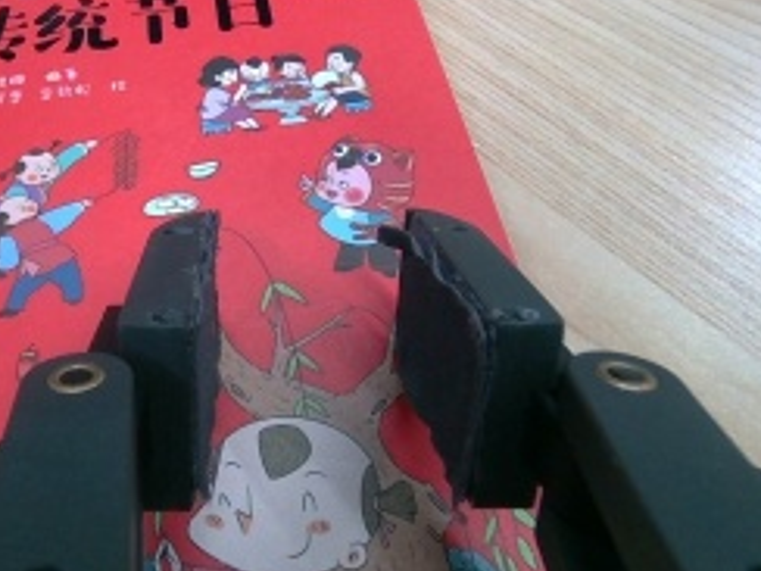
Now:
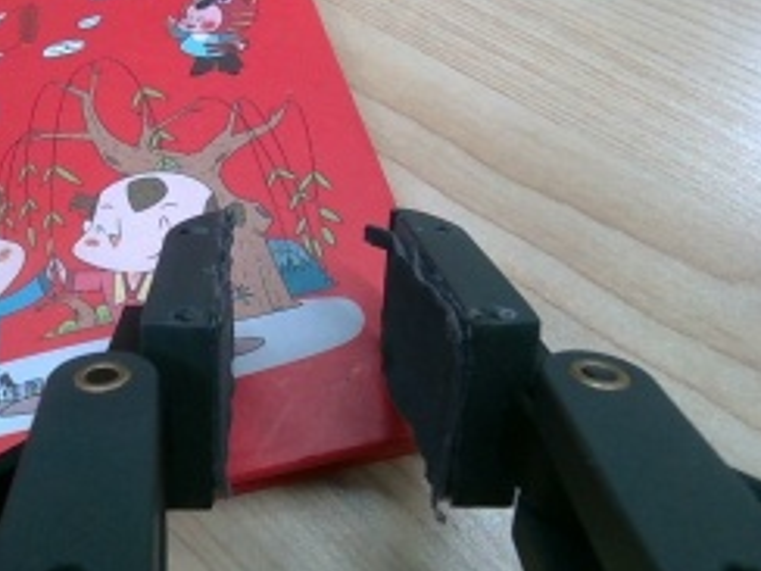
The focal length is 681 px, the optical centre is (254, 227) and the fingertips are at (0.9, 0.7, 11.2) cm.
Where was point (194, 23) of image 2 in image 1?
[336, 190]
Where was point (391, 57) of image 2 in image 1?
[567, 251]
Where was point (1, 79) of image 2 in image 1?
[91, 241]
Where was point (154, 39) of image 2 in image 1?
[286, 206]
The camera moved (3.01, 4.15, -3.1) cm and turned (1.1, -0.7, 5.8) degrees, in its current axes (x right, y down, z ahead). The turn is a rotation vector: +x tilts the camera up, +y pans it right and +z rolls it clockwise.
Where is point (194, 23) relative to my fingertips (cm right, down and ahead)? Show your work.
Same point in image 1: (336, 190)
Lens distortion: small
Without the rotation = (336, 190) rotated by (-1.1, 0.7, -5.8) degrees = (341, 195)
Shift in y = 195 − 23 = 172 px
Pixels from centre = 195 − 227 = -32 px
Depth = (focal length × move down − pixels from centre × move ahead) / shift = (681 × 4.15 − (-32) × (-3.1)) / 172 = (2826.15 − 99.2) / 172 = 2726.95 / 172 = 15.9 cm
Right of the camera = (x − centre x) × depth / focal length = (194 − 254) × 15.9 / 681 = -1.4 cm
Down from the camera = (y − centre y) × depth / focal length = (23 − 227) × 15.9 / 681 = -4.8 cm
From the fingertips = (right, down, depth) − fingertips = (-1.4, -4.8, 15.9) − (0.9, 0.7, 11.2) = (-2.3, -5.5, 4.7) cm
Between the fingers? no
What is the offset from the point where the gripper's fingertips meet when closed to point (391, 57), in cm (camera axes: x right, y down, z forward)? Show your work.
Same point in image 1: (567, 251)
Lens distortion: small
Without the rotation = (567, 251) rotated by (-1.1, 0.7, -5.8) degrees = (579, 232)
Shift in x = 579 − 391 = 188 px
Pixels from centre = 579 − 254 = 325 px
Depth = (focal length × move right − pixels from centre × move ahead) / shift = (681 × 3.01 − 325 × (-3.1)) / 188 = (2049.81 − (-1007.5)) / 188 = 3057.31 / 188 = 16.3 cm
Right of the camera = (x − centre x) × depth / focal length = (391 − 254) × 16.3 / 681 = 3.3 cm
Down from the camera = (y − centre y) × depth / focal length = (57 − 227) × 16.3 / 681 = -4.1 cm
From the fingertips = (right, down, depth) − fingertips = (3.3, -4.1, 16.3) − (0.9, 0.7, 11.2) = (2.4, -4.8, 5.1) cm
Between the fingers? no
